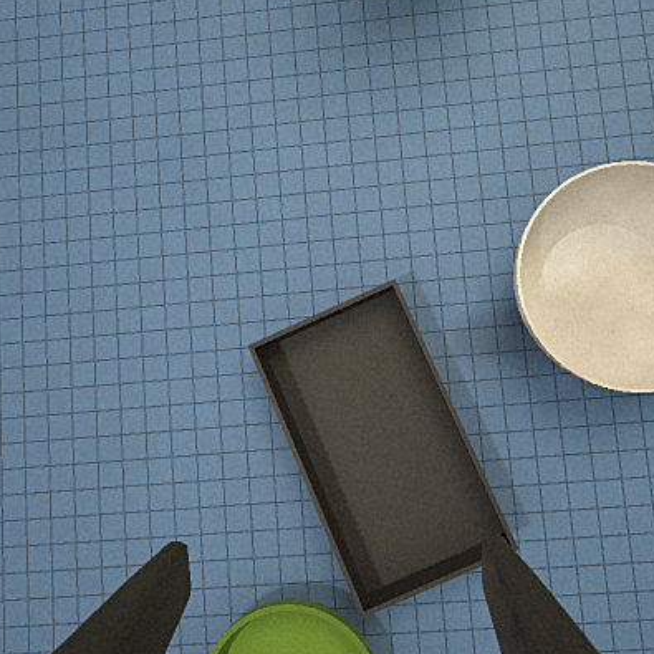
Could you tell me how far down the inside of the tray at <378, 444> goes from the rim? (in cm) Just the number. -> 1.9
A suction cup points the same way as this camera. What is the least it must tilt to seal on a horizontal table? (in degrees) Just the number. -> 9
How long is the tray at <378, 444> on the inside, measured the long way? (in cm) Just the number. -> 13.0
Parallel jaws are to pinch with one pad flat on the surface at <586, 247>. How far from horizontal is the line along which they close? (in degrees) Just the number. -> 90
